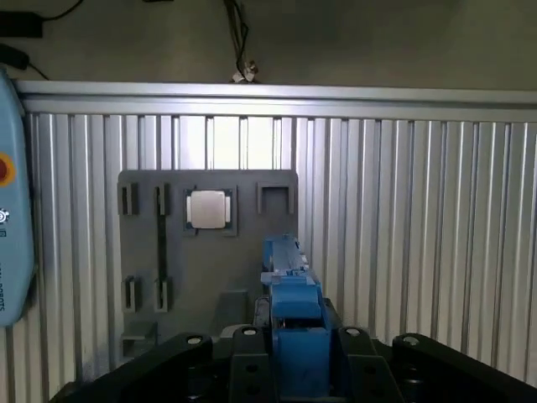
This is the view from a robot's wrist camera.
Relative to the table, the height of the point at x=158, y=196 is three centimetres.
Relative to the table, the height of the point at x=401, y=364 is twenty-nine centimetres.
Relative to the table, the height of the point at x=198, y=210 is two centimetres.
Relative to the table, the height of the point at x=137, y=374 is thirty-one centimetres.
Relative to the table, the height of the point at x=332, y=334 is twenty-eight centimetres.
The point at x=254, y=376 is thirty-one centimetres above the table.
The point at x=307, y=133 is zero centimetres above the table.
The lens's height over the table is thirty-nine centimetres.
